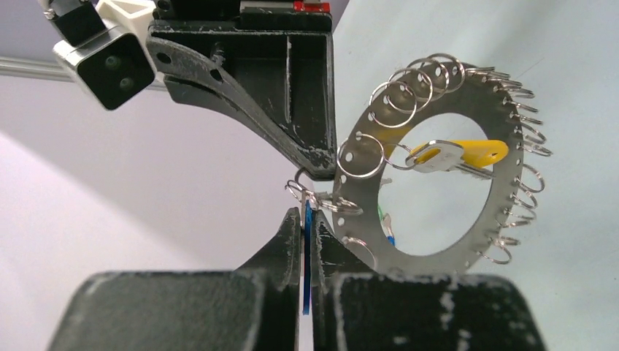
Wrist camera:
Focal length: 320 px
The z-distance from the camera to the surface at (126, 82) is 203 mm.
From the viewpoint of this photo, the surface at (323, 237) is 105 mm away.
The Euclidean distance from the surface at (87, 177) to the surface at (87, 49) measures 644 mm.
